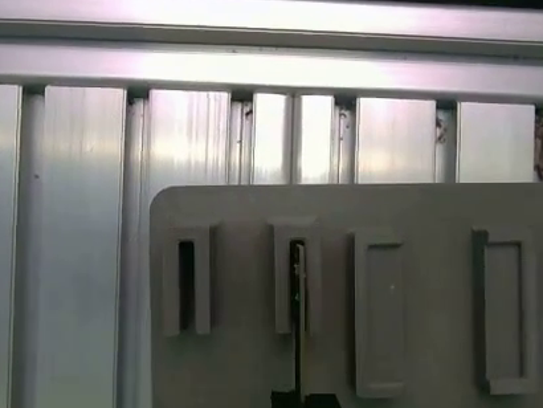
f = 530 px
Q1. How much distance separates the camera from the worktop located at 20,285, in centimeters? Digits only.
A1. 19.8

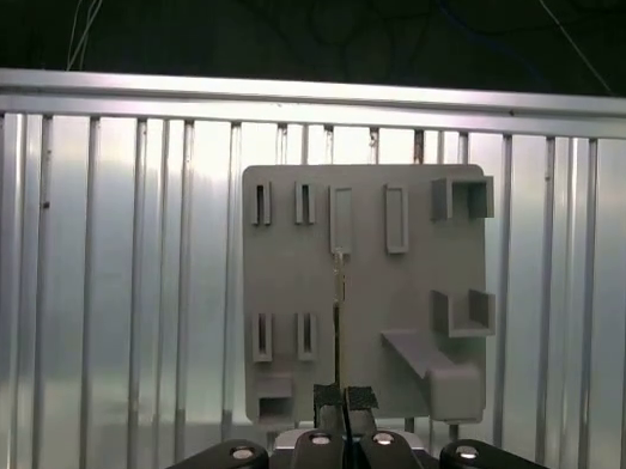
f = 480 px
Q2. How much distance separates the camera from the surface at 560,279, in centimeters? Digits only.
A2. 42.3

